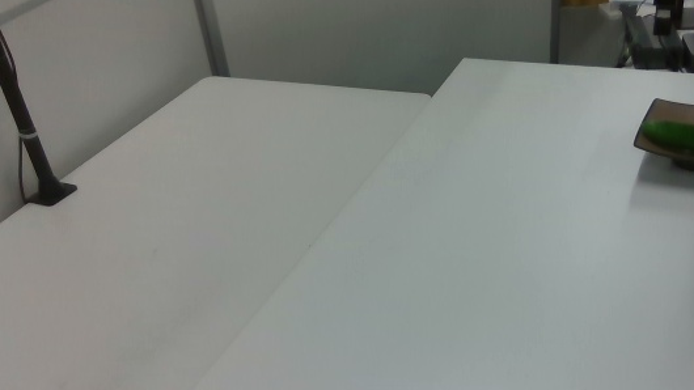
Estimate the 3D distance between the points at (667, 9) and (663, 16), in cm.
1.0
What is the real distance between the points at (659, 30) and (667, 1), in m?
0.05
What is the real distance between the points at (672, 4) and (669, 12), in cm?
3.1
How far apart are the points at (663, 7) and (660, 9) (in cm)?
0.8
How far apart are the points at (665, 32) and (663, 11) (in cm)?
2.9
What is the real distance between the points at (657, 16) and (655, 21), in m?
0.01
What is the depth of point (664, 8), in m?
1.02
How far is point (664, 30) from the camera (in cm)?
104.0
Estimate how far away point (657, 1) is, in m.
1.00
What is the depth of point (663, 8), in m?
1.02
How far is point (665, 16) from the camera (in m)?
1.03
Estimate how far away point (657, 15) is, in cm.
103.1
